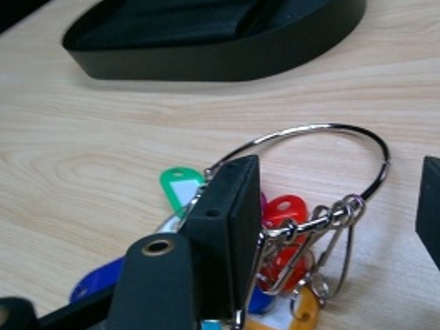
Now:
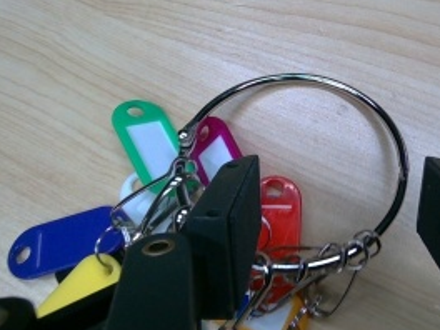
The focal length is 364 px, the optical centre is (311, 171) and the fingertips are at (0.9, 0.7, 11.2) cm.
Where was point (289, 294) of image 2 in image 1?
[296, 286]
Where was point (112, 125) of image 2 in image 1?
[161, 187]
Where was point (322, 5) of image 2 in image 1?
[318, 85]
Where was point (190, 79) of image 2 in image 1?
[221, 150]
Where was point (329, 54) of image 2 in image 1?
[325, 111]
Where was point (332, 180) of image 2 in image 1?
[335, 193]
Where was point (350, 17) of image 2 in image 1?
[340, 86]
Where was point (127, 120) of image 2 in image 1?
[170, 179]
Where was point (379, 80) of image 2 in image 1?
[366, 118]
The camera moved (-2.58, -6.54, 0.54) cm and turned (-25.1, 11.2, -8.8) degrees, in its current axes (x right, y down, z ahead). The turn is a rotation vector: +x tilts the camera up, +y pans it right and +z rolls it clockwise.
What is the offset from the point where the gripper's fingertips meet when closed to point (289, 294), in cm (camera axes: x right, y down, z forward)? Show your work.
Same point in image 1: (296, 286)
Lens distortion: small
Corrected for the turn = (296, 286) rotated by (25.1, -11.2, 8.8) degrees = (219, 114)
Disparity in y = 114 - 294 = -180 px
Pixels from centre = 114 - 171 = -57 px
Depth = (focal length * move down - pixels from centre * move ahead) / disparity = (364 * (-6.54) - (-57) * 0.54) / (-180) = (-2380.56 - (-30.78)) / (-180) = -2349.78 / (-180) = 13.1 cm
Right of the camera = (x - centre x) * depth / focal length = (289 - 311) * 13.1 / 364 = -0.8 cm
Down from the camera = (y - centre y) * depth / focal length = (294 - 171) * 13.1 / 364 = 4.4 cm
From the fingertips = (right, down, depth) - fingertips = (-0.8, 4.4, 13.1) - (0.9, 0.7, 11.2) = (-1.7, 3.7, 1.9) cm
Would closing now pinch that exact spot? no
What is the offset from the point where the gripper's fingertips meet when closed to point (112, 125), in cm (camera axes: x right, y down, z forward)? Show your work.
Same point in image 1: (161, 187)
Lens distortion: small
Corrected for the turn = (161, 187) rotated by (25.1, -11.2, 8.8) degrees = (60, -25)
Disparity in y = -25 - 125 = -150 px
Pixels from centre = -25 - 171 = -196 px
Depth = (focal length * move down - pixels from centre * move ahead) / disparity = (364 * (-6.54) - (-196) * 0.54) / (-150) = (-2380.56 - (-105.84)) / (-150) = -2274.72 / (-150) = 15.2 cm
Right of the camera = (x - centre x) * depth / focal length = (112 - 311) * 15.2 / 364 = -8.3 cm
Down from the camera = (y - centre y) * depth / focal length = (125 - 171) * 15.2 / 364 = -1.9 cm
From the fingertips = (right, down, depth) - fingertips = (-8.3, -1.9, 15.2) - (0.9, 0.7, 11.2) = (-9.2, -2.6, 4.0) cm
Would closing now pinch that exact spot? no
